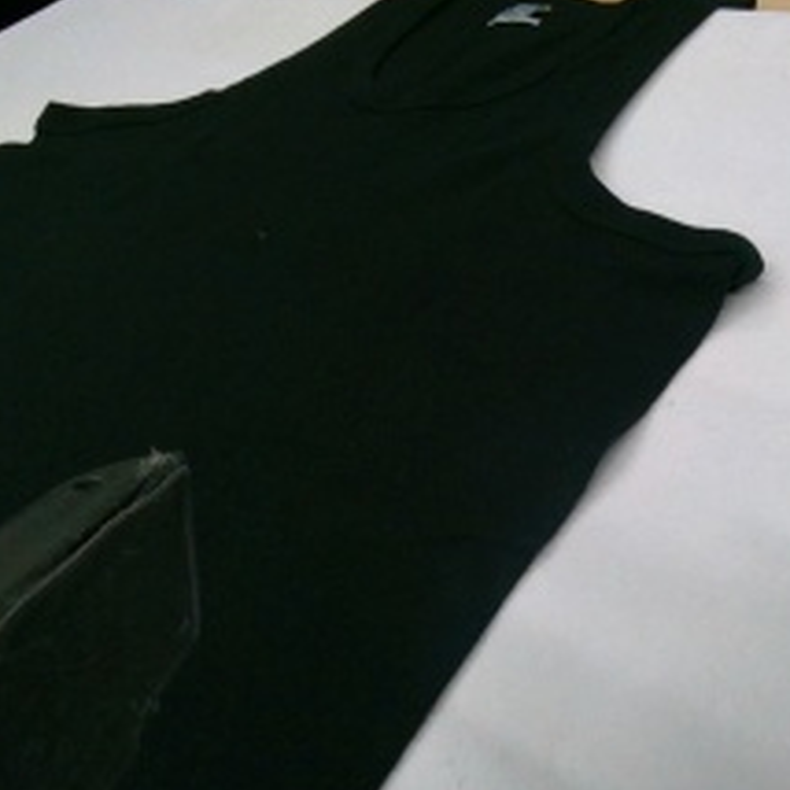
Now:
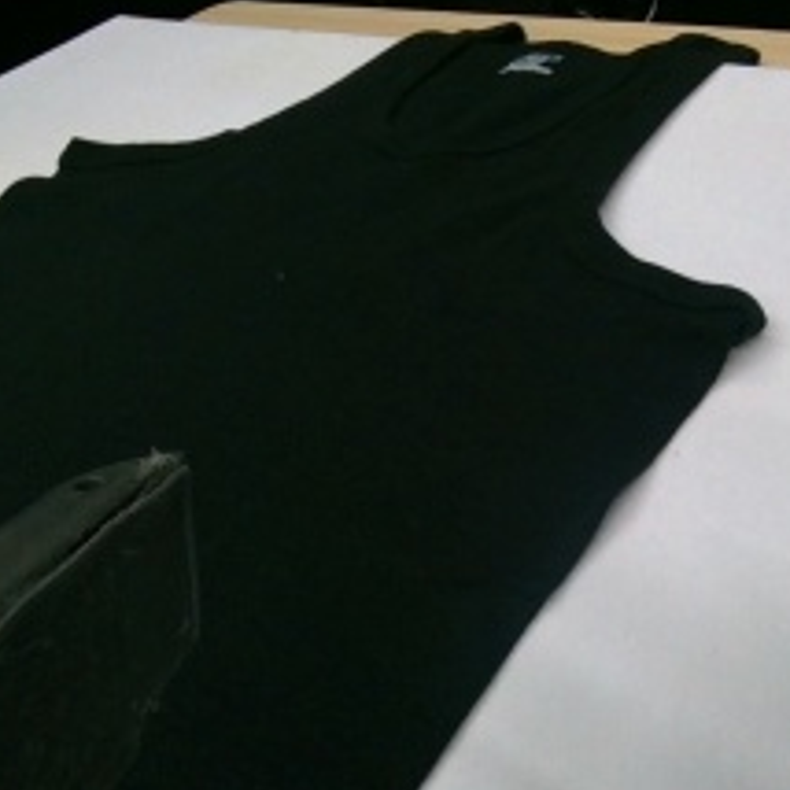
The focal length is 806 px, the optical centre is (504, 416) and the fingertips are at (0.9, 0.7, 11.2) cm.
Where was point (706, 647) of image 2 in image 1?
[702, 600]
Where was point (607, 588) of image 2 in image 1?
[600, 540]
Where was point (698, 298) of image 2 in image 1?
[692, 243]
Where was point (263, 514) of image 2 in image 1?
[247, 476]
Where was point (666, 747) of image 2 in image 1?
[659, 704]
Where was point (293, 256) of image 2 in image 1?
[275, 214]
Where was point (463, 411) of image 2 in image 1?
[450, 365]
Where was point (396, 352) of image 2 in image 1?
[382, 308]
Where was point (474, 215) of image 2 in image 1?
[461, 168]
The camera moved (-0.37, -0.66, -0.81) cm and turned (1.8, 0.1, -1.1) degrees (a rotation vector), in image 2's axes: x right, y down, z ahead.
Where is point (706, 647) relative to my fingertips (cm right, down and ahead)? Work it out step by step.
Match in image 1: (702, 600)
Lens distortion: small, but the point shifts too little to triangulate reliably
Depth ≈ 17.8 cm
Right of the camera = (x − centre x) × depth / focal length = (706 − 504) × 17.8 / 806 = 4.5 cm
Down from the camera = (y − centre y) × depth / focal length = (647 − 416) × 17.8 / 806 = 5.1 cm
Offset = (right, down, depth) − fingertips = (4.5, 5.1, 17.8) − (0.9, 0.7, 11.2) = (3.6, 4.4, 6.6) cm
Between the fingers? no
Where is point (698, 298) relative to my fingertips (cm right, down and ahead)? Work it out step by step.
Match in image 1: (692, 243)
Lens distortion: small
Corrected for the turn = (692, 243) rotated by (-1.8, -0.1, 1.1) degrees = (692, 273)
Shift in y = 273 − 298 = -25 px
Pixels from centre = 273 − 416 = -143 px
Depth = (focal length × move down − pixels from centre × move ahead) / shift = (806 × (-0.66) − (-143) × (-0.81)) / (-25) = (-531.96 − 115.83) / (-25) = -647.79 / (-25) = 25.9 cm
Right of the camera = (x − centre x) × depth / focal length = (698 − 504) × 25.9 / 806 = 6.2 cm
Down from the camera = (y − centre y) × depth / focal length = (298 − 416) × 25.9 / 806 = -3.8 cm
Offset = (right, down, depth) − fingertips = (6.2, -3.8, 25.9) − (0.9, 0.7, 11.2) = (5.3, -4.5, 14.7) cm
Between the fingers? no
